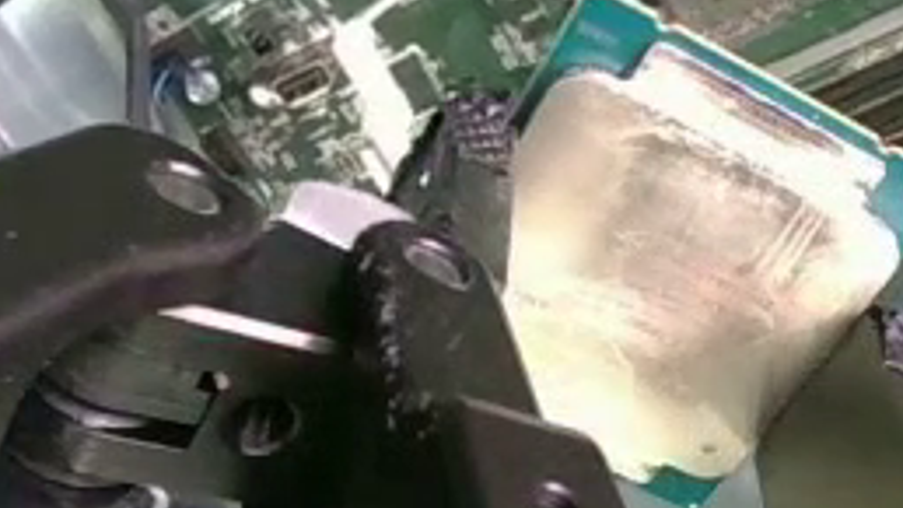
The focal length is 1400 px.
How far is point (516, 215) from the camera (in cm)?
14.2
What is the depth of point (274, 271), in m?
0.112
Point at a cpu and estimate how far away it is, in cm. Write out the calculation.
Position in the image: (705, 246)
Edges: (510, 170), (823, 347)
Size in the image = sqrt((823 - 510)^2 + (347 - 170)^2) = 360 px
Actual size: about 4.0 cm
Distance = focal length * actual size / size in the image = 1400 * 4.0 / 360 = 15.6 cm
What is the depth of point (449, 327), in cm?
10.5
